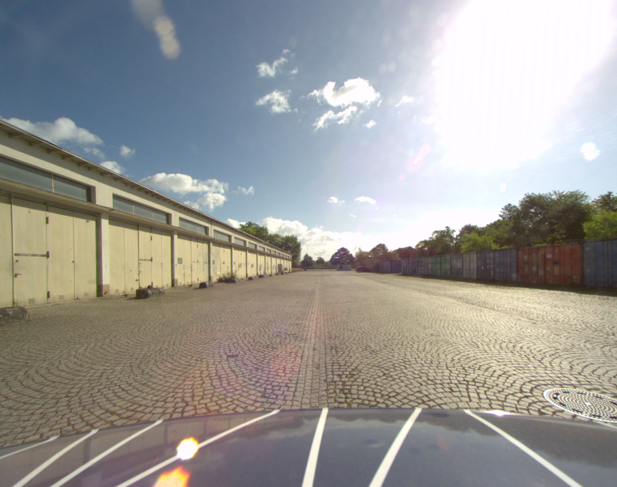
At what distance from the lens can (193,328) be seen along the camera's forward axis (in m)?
6.99

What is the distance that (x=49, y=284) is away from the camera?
10.4 meters

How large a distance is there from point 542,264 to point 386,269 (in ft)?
133

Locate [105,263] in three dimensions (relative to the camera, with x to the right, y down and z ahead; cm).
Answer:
(-902, 96, 1290)

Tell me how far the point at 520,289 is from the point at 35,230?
2250 cm

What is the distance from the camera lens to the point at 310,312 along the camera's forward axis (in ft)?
31.8

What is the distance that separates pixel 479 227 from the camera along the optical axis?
57.2m

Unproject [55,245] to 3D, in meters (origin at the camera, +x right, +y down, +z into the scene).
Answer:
(-9.24, 0.15, 10.80)

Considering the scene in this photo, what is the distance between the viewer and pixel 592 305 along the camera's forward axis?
30.1ft

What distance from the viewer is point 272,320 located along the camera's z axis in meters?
8.11

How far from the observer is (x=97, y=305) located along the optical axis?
35.8 ft

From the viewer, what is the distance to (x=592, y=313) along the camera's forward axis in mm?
7937

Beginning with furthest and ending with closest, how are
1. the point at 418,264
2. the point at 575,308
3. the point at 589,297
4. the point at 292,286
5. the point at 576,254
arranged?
the point at 418,264
the point at 292,286
the point at 576,254
the point at 589,297
the point at 575,308

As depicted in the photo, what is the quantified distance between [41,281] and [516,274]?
85.6ft

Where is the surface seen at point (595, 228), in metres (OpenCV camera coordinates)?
(20.44, -1.07, 18.51)

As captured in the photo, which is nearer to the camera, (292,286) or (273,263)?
(292,286)

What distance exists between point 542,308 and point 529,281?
11202 mm

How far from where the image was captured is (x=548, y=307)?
920 cm

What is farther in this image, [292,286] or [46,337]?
[292,286]

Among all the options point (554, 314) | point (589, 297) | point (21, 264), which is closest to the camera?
point (554, 314)

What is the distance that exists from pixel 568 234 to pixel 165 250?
163ft

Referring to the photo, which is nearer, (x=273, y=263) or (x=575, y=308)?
(x=575, y=308)

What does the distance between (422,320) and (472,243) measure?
32799 mm
